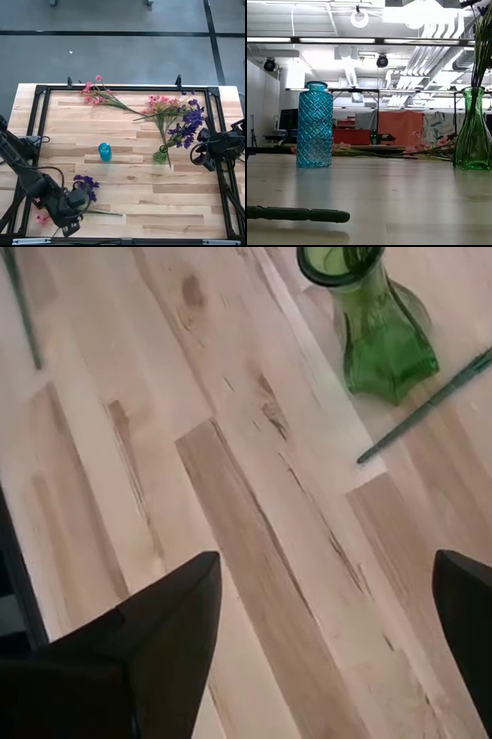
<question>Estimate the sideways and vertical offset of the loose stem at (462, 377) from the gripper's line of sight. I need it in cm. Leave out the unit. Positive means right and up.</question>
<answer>+9.6, +2.6</answer>
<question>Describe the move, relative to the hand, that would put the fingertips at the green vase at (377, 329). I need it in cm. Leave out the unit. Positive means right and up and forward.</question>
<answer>+3.7, +5.4, +15.9</answer>
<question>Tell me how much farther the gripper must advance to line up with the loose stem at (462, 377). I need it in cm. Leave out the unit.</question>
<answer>18.6</answer>
